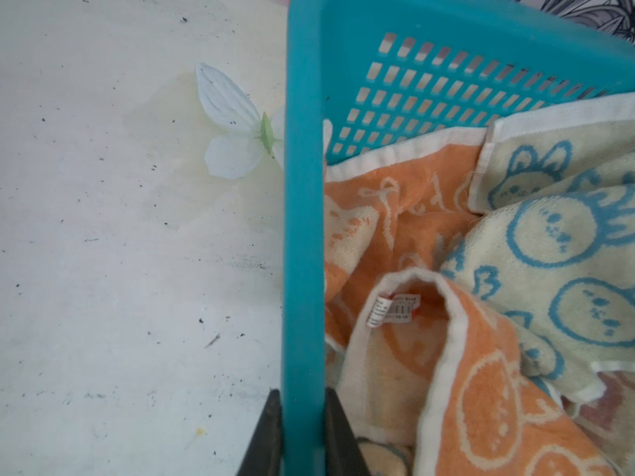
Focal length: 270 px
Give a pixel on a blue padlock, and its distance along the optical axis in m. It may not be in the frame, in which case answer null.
null
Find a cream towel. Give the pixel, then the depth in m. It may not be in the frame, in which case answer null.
(589, 247), 0.152 metres
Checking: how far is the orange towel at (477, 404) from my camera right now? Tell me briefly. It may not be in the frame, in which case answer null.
About 0.112 metres from the camera.
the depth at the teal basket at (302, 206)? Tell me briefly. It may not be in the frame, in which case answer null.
0.091 metres from the camera.
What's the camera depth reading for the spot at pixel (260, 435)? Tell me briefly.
0.068 metres from the camera.
